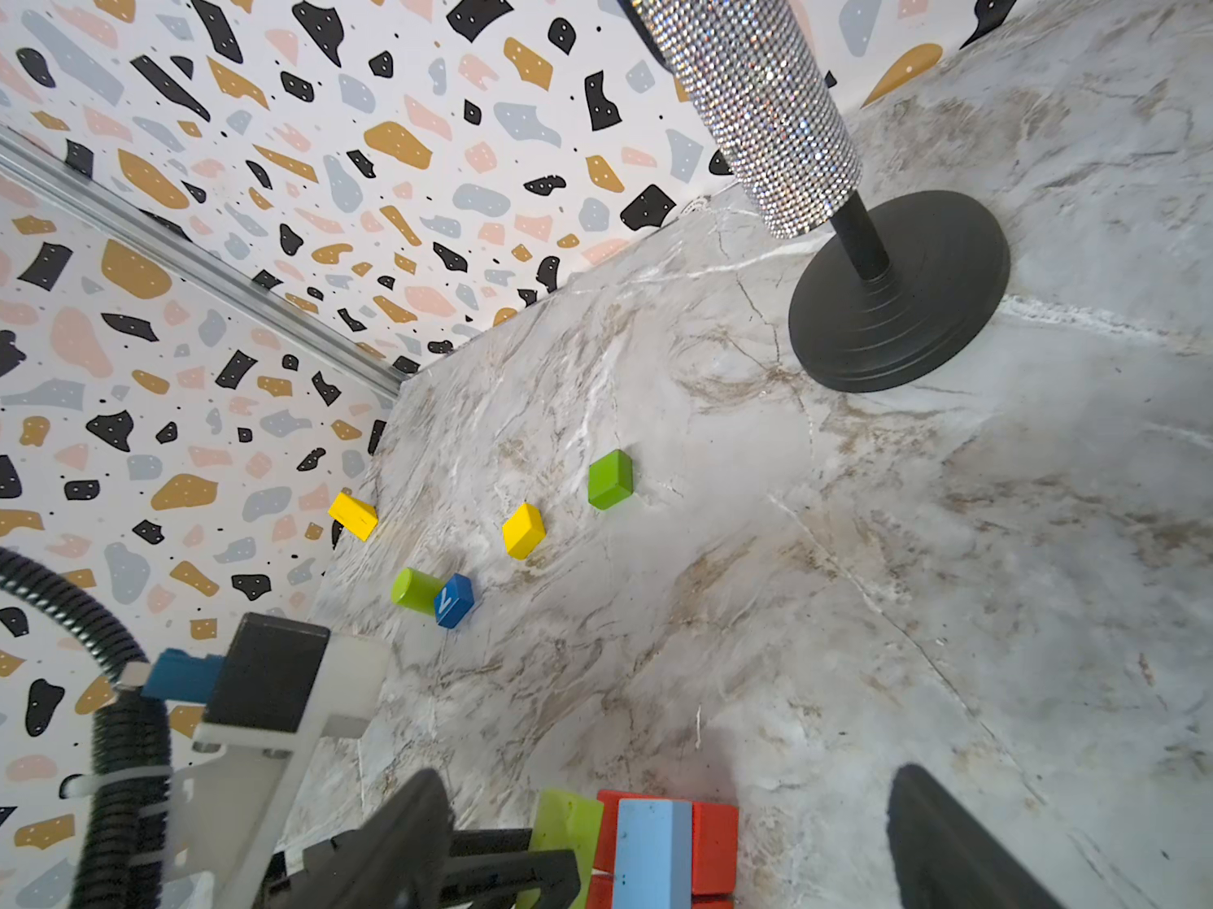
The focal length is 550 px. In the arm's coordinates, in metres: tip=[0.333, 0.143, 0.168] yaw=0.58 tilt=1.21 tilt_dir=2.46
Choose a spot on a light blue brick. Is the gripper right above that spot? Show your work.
Light blue brick: at (651, 879)
Going straight down, the gripper lands at: (935, 853)
Error right in the image ≈ -0.093 m
Error up in the image ≈ -0.006 m
Image right, in the arm's axes = (cos(yaw), sin(yaw)) = (cos(0.58), sin(0.58)) = (0.836, 0.548)
Image up, in the arm's axes = (-sin(yaw), cos(yaw)) = (-0.548, 0.836)
Move = error right × image right + error up × image up = -0.093 × (0.836, 0.548) + (-0.006) × (-0.548, 0.836) = (-0.074, -0.056) m
Goal = tip + move = (0.333, 0.143) + (-0.074, -0.056) = (0.259, 0.087) m
Distance to move = √((-0.074)² + (-0.056)²) = 0.093 m
Lined up (within 0.02 m)? 0.093 ≥ 0.02, so no
